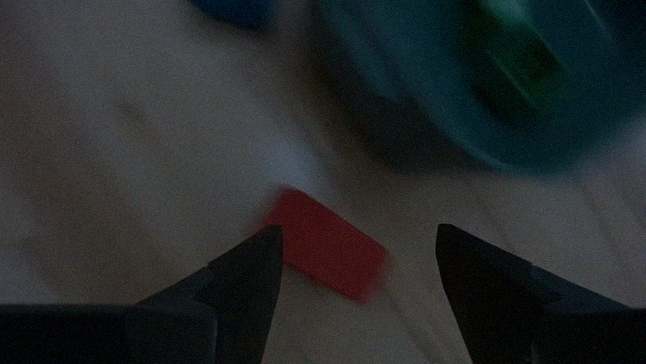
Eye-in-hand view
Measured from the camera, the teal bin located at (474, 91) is 17.4 centimetres away.
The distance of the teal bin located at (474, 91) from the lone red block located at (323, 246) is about 11.6 centimetres.
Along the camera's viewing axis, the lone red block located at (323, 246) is 14.2 centimetres out.
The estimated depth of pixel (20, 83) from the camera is 14.4 centimetres.
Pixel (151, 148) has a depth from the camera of 14.9 centimetres.
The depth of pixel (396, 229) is 16.1 centimetres.
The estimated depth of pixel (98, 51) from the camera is 15.2 centimetres.
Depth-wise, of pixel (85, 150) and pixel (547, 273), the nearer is pixel (547, 273).
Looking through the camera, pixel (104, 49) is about 15.3 centimetres away.
